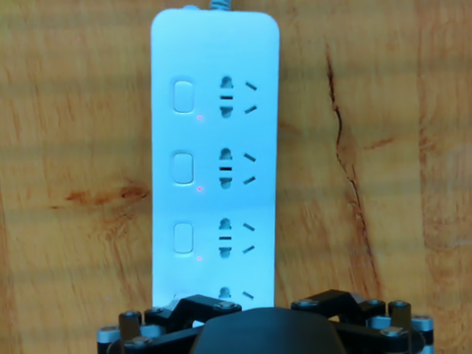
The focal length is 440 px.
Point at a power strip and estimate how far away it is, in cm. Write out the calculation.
Position in the image: (213, 45)
Edge pixels: (153, 157), (276, 160)
Apparent size = √((276 - 153)² + (160 - 157)²) = 123 px
Real size ≈ 7.3 cm
Distance = focal length · real size / apparent size = 440 · 7.3 / 123 = 26.1 cm
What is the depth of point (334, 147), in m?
0.298
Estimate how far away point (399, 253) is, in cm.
30.8
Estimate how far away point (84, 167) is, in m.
0.288
